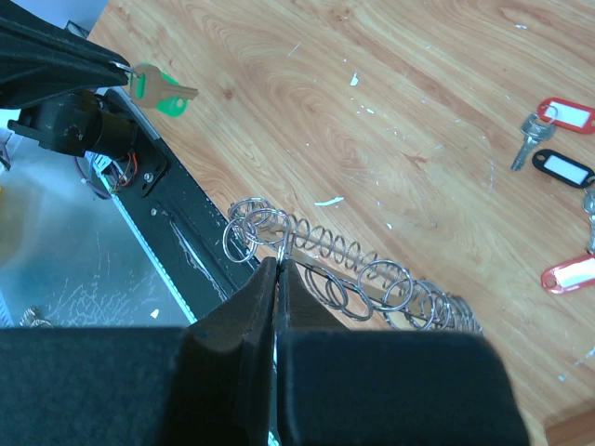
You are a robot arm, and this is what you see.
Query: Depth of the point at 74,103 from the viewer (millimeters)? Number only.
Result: 431
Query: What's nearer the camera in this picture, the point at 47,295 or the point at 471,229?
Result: point at 471,229
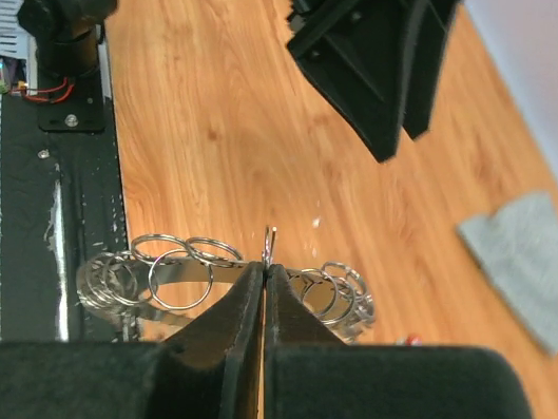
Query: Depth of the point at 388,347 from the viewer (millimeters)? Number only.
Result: 33
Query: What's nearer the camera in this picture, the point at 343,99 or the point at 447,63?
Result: point at 343,99
